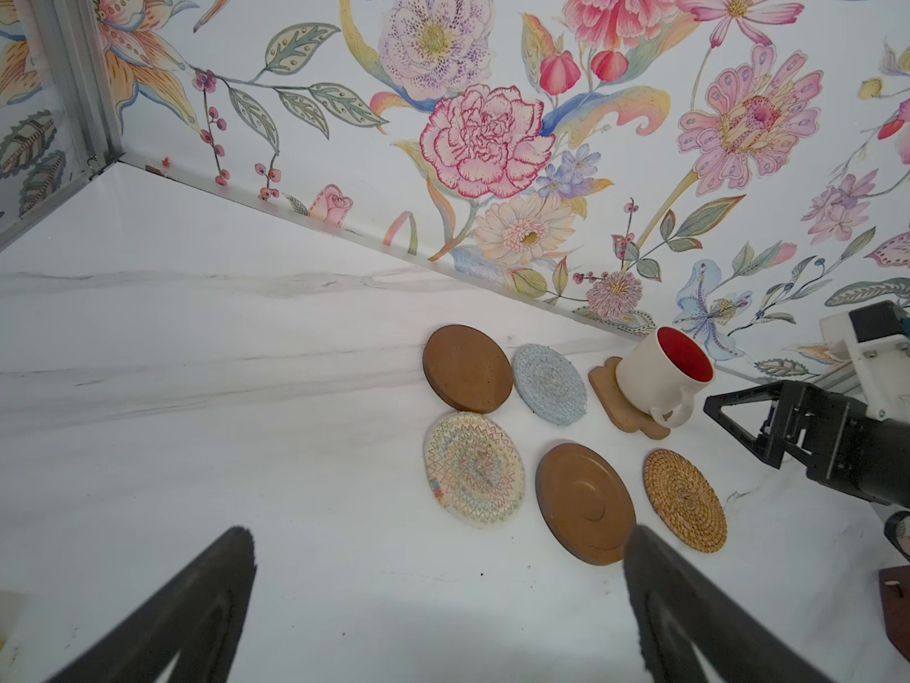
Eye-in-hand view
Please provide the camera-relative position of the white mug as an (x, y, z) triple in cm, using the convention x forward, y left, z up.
(44.2, -26.2, -3.9)
